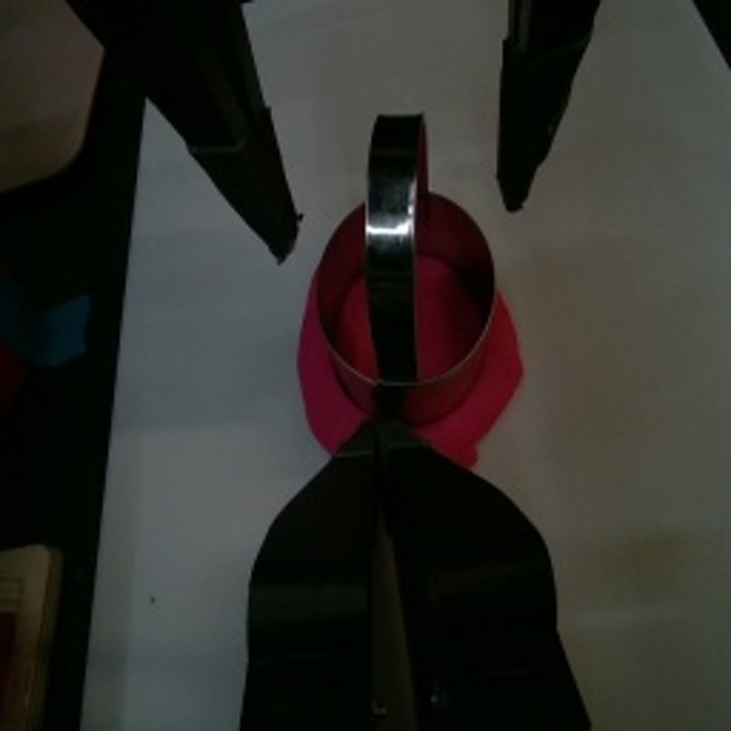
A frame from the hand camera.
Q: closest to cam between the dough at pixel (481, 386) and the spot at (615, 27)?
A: dough at pixel (481, 386)
